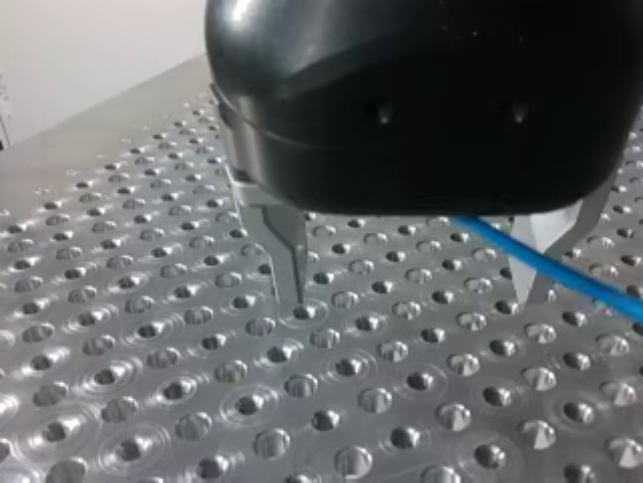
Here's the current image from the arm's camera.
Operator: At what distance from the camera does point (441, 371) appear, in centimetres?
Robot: 16.3 centimetres
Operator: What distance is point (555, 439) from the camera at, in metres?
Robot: 0.141 metres
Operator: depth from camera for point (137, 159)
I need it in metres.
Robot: 0.294 metres
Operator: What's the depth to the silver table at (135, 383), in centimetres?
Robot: 16.3 centimetres
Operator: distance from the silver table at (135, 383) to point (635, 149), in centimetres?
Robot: 25.9 centimetres
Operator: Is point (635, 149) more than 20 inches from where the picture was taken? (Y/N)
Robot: N
